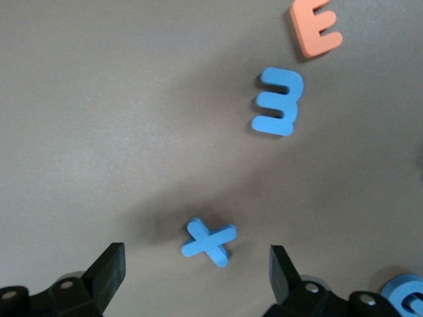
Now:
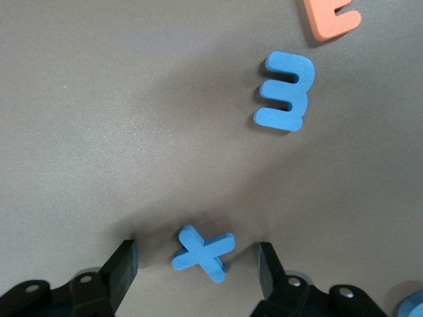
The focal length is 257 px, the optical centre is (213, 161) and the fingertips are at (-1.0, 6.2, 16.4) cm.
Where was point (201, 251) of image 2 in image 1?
[207, 240]
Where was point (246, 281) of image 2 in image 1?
[247, 266]
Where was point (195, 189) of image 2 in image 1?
[201, 186]
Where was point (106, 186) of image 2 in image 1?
[123, 184]
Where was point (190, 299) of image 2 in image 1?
[197, 282]
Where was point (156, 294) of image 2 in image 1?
[167, 278]
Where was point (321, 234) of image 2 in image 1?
[312, 225]
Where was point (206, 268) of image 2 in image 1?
[211, 255]
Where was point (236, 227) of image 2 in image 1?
[237, 219]
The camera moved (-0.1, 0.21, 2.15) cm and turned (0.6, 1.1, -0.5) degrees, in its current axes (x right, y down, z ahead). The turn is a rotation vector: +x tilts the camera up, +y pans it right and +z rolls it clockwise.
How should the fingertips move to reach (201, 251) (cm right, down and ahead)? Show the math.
Same point in image 1: (207, 240)
Lens distortion: small
Corrected for the turn = (207, 240) rotated by (-0.6, -1.1, 0.5) degrees = (201, 243)
Shift in y = 243 - 251 = -8 px, too small to triangulate
Depth by eye ≈ 14.4 cm
Right of the camera = (x - centre x) × depth / focal length = (201 - 213) × 14.4 / 257 = -0.7 cm
Down from the camera = (y - centre y) × depth / focal length = (251 - 161) × 14.4 / 257 = 5.0 cm
From the fingertips = (right, down, depth) - fingertips = (-0.7, 5.0, 14.4) - (-1.0, 6.2, 16.4) = (0.3, -1.2, -2.0) cm
Between the fingers? maybe
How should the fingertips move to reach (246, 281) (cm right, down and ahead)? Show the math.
Same point in image 1: (247, 266)
Lens distortion: small
Corrected for the turn = (247, 266) rotated by (-0.6, -1.1, 0.5) degrees = (241, 269)
Shift in y = 269 - 281 = -12 px
Pixels from centre = 269 - 161 = 108 px
Depth = (focal length × move down - pixels from centre × move ahead) / shift = (257 × 0.21 - 108 × 2.15) / (-12) = (53.97 - 232.2) / (-12) = -178.23 / (-12) = 14.9 cm
Right of the camera = (x - centre x) × depth / focal length = (246 - 213) × 14.9 / 257 = 1.9 cm
Down from the camera = (y - centre y) × depth / focal length = (281 - 161) × 14.9 / 257 = 7.0 cm
From the fingertips = (right, down, depth) - fingertips = (1.9, 7.0, 14.9) - (-1.0, 6.2, 16.4) = (2.9, 0.8, -1.5) cm
Between the fingers? maybe
